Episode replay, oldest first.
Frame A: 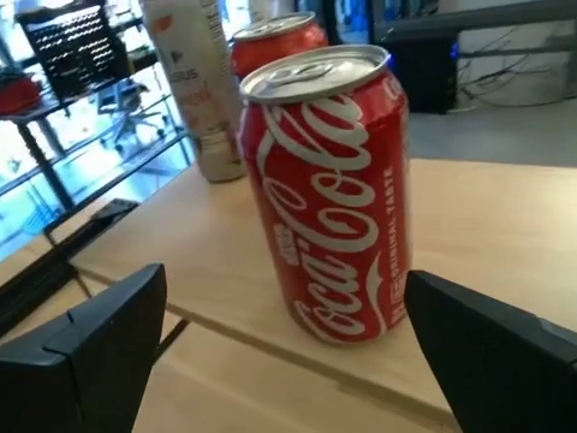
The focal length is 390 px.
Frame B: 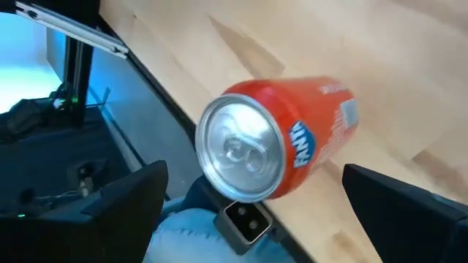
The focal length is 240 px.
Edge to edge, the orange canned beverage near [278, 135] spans 57 mm.
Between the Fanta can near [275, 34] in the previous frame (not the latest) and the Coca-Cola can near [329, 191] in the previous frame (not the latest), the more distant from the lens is the Fanta can.
